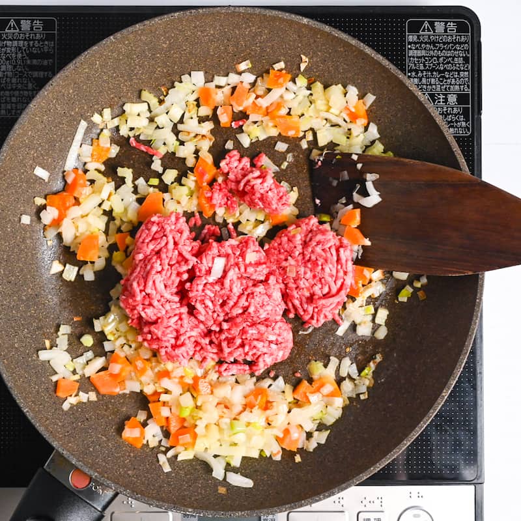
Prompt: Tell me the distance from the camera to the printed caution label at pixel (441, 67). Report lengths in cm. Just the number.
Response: 43.4

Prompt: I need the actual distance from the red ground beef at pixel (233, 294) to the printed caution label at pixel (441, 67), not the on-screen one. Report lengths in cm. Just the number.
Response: 18.1

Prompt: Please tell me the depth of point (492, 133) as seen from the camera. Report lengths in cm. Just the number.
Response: 45.1

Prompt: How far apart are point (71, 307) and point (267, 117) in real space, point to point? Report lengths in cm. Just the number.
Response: 15.4

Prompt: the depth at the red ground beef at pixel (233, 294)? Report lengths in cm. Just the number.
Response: 39.9

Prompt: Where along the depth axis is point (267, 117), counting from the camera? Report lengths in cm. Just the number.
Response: 42.4

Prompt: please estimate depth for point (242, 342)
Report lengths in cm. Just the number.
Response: 40.2

